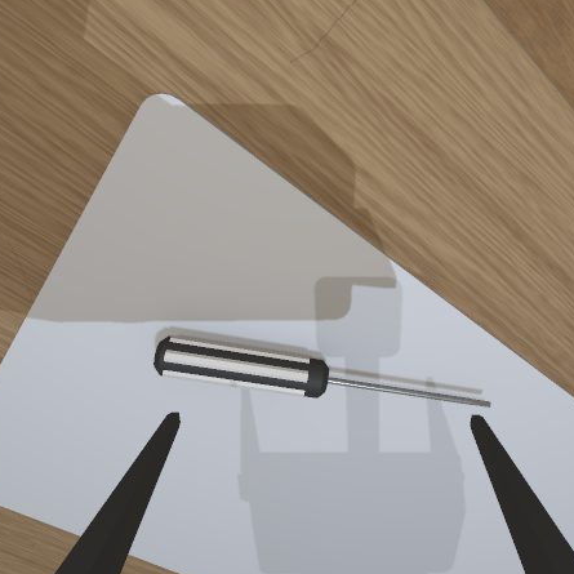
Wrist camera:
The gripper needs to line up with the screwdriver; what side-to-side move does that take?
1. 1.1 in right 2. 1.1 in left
2
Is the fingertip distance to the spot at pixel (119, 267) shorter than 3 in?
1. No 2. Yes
1
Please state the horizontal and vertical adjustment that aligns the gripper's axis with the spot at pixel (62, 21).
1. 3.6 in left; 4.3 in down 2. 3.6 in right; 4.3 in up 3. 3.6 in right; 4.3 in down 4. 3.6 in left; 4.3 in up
4
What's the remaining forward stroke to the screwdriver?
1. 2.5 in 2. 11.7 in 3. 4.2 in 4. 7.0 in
1
